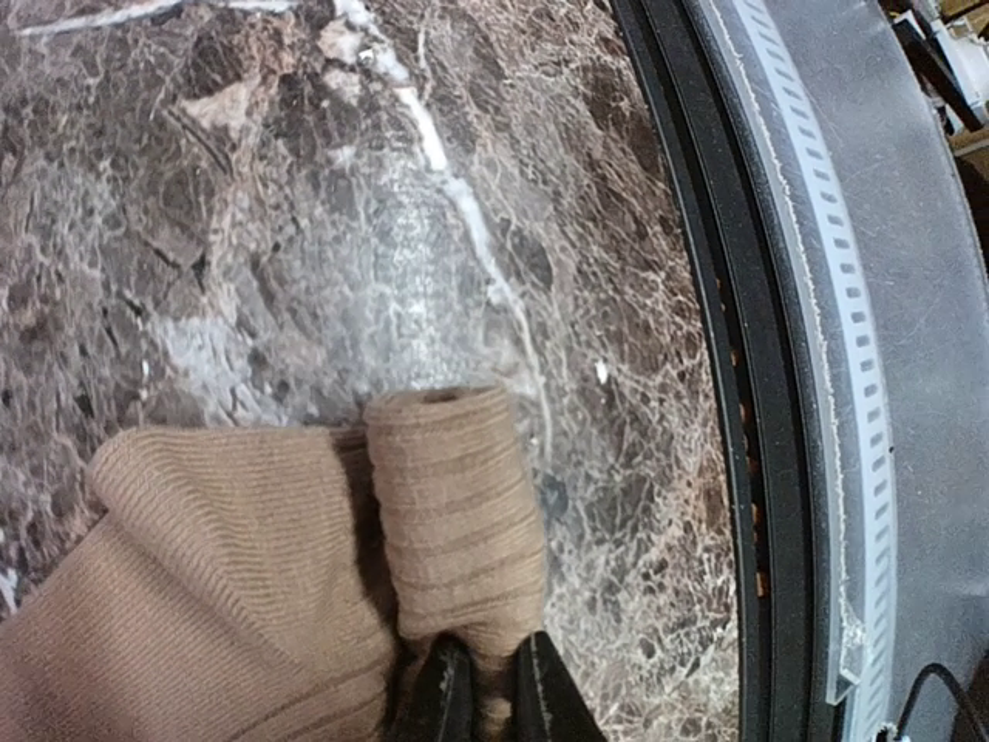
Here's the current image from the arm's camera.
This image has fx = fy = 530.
jaw alignment to the ribbed fabric at <224, 606>: Left 4 cm / up 2 cm.
distance camera to the ribbed fabric at <224, 606>: 7 cm.
